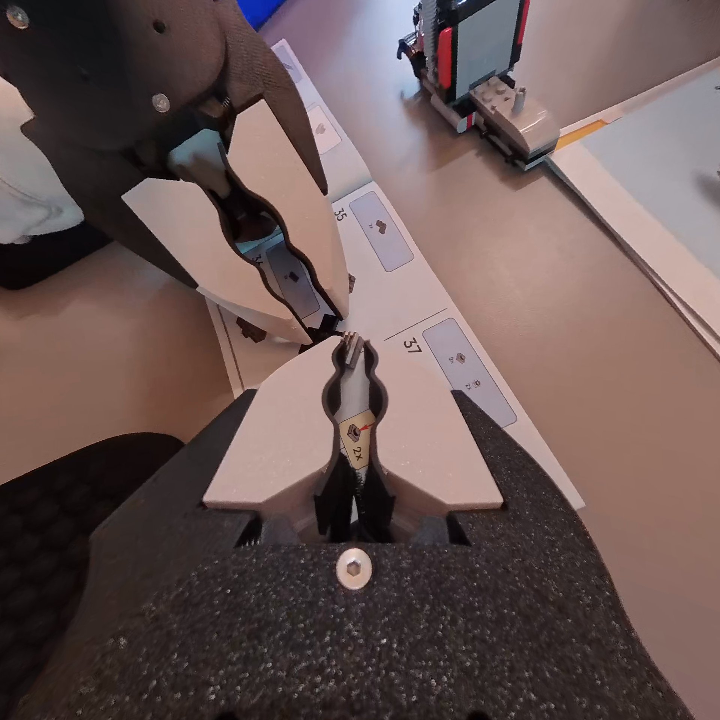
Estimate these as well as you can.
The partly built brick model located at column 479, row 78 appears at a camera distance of 16.5 cm.
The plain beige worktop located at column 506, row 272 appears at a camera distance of 14.8 cm.
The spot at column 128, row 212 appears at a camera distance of 11.6 cm.
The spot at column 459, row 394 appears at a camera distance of 9.5 cm.
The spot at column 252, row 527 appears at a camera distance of 6.1 cm.
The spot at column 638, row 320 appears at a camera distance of 12.7 cm.
